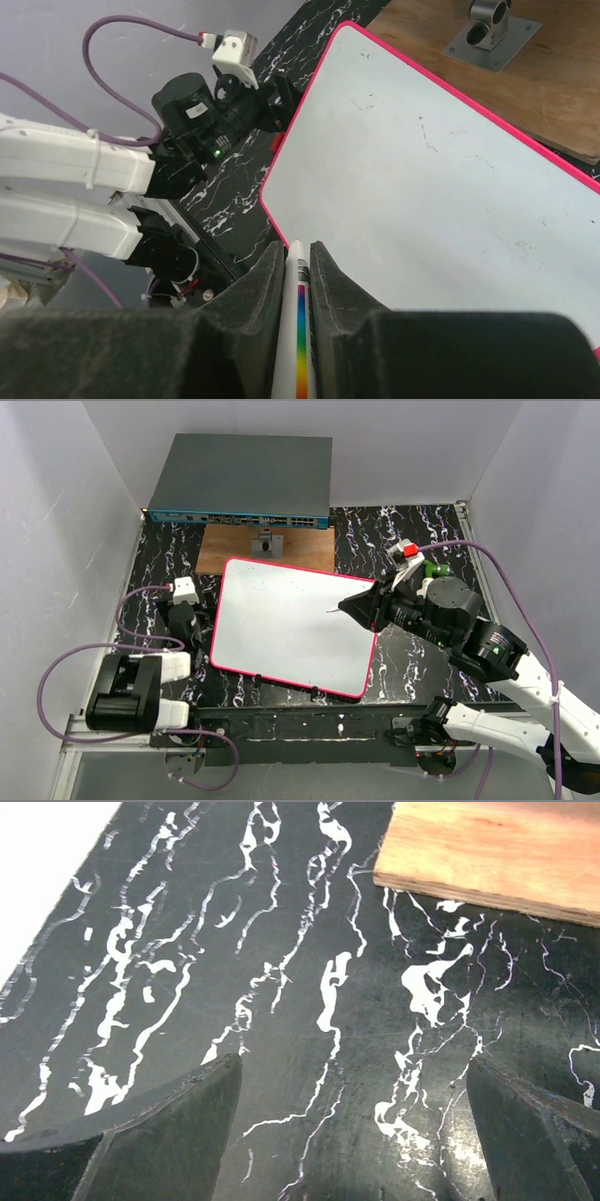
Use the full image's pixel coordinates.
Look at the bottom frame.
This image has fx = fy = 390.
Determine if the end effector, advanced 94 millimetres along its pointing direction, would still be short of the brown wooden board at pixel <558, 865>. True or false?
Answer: True
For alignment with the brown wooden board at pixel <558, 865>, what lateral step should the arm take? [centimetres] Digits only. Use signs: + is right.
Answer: 12.6
